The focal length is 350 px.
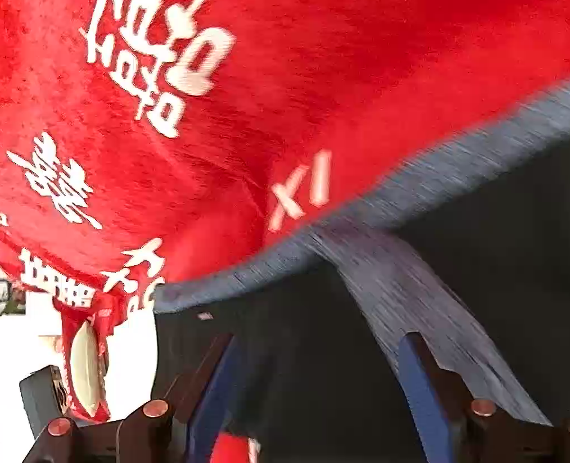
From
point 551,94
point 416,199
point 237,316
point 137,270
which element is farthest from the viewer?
point 137,270

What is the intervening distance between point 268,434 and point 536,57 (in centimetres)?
34.9

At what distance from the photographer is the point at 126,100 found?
1.079ft

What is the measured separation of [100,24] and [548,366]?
1.340 ft

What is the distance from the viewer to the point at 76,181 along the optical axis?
479 mm

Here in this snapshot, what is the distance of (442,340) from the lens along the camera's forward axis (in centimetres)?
16.0

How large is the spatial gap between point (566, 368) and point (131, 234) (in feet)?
2.107

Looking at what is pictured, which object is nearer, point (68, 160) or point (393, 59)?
point (393, 59)

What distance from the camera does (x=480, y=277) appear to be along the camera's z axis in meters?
0.155

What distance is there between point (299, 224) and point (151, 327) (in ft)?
1.321

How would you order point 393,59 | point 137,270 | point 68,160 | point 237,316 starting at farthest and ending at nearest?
point 137,270
point 68,160
point 237,316
point 393,59

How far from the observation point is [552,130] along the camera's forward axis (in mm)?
133

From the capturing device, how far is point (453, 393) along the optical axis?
7.4cm

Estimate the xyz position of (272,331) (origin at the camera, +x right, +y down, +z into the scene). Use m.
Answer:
(-0.011, 0.084, 0.285)

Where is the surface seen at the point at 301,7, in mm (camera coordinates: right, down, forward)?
(7, -160, 211)

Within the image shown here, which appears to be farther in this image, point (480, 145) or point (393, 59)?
point (393, 59)

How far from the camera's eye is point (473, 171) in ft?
0.553

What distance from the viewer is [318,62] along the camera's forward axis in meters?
0.261

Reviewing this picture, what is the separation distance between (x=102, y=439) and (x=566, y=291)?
0.183 meters

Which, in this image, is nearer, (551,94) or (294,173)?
(551,94)

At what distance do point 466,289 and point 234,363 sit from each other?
0.408 feet

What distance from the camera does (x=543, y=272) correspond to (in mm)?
129

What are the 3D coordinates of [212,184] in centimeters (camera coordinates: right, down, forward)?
(-9.4, -6.1, 44.3)
